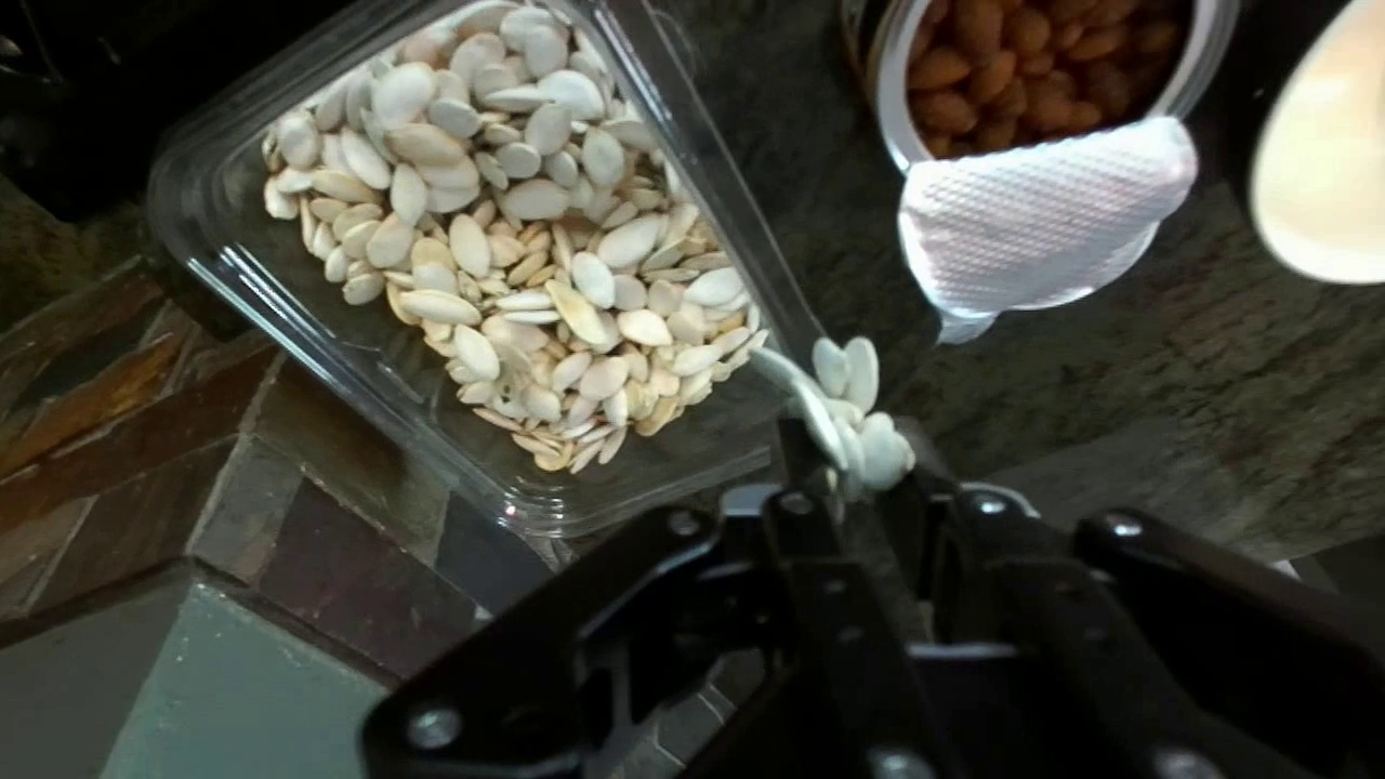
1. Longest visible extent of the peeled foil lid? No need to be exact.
0.08 m
